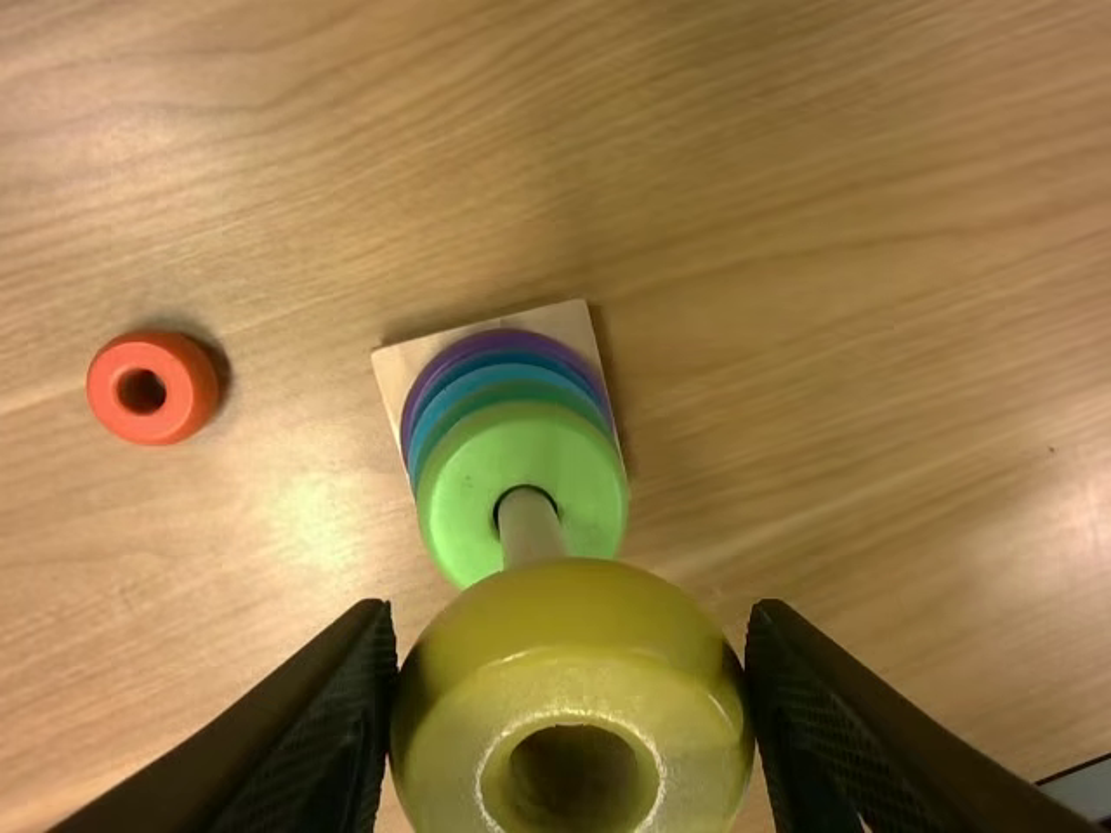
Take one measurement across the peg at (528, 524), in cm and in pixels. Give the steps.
Real span ≈ 1.3 cm
Edge pixels: (499, 530), (558, 518)
Span in pixels = √((558 − 499)² + (530 − 518)²) = 60 px
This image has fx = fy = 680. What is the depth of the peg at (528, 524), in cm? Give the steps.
Depth = focal length × real span ÷ span in pixels = 680 × 1.3 ÷ 60 = 14.7 cm
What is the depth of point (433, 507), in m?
0.166
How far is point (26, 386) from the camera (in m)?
0.258
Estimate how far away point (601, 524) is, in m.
0.171
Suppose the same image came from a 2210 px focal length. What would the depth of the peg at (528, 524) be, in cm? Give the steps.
Depth = focal length × real span ÷ span in pixels = 2210 × 1.3 ÷ 60 = 47.9 cm
